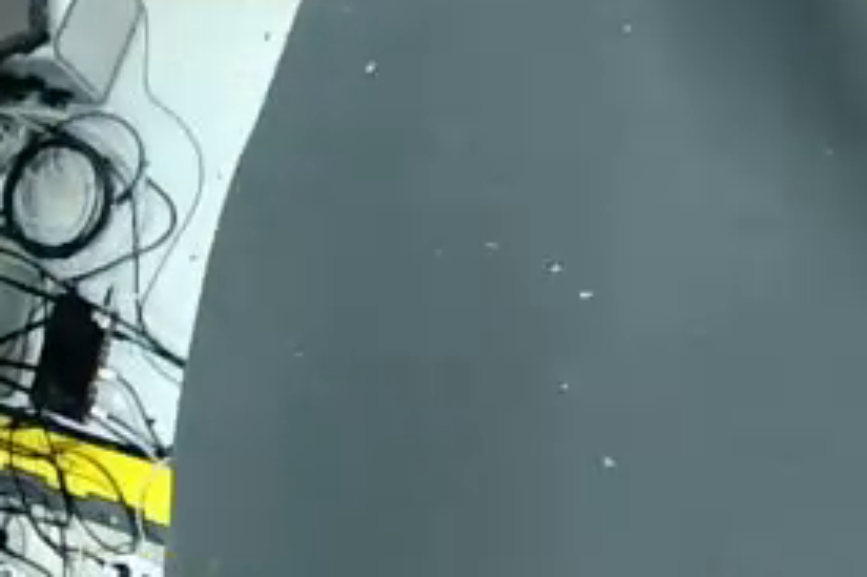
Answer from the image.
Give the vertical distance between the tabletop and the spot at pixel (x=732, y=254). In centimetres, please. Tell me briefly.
It's 0.0 cm up.
